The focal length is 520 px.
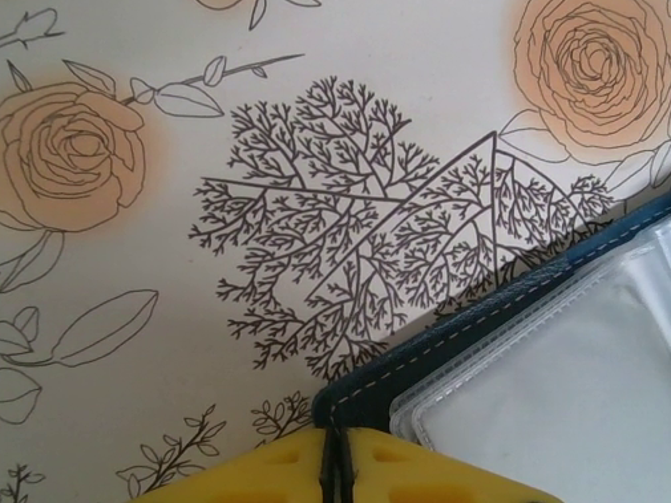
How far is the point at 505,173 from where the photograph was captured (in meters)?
0.104

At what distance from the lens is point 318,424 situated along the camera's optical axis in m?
0.094

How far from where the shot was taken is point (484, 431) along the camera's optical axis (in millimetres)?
94

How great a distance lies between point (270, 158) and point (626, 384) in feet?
0.264

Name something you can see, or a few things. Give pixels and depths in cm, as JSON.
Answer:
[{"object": "holder", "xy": [562, 396], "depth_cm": 9.7}]

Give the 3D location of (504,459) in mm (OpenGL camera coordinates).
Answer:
(31, -38, -93)

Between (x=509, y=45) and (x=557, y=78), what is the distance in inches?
0.48

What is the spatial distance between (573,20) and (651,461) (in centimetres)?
9.0

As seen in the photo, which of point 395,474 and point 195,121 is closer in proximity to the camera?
point 395,474

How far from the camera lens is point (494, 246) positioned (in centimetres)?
10.3

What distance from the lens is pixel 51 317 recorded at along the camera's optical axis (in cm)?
8.8

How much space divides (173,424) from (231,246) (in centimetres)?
3.3

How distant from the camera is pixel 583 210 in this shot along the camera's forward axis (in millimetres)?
107

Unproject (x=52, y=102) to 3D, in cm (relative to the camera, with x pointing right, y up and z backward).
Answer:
(-4.9, 2.6, -8.9)

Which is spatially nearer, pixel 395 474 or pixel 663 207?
pixel 395 474

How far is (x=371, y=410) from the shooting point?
9.4cm

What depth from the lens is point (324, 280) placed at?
0.097 meters
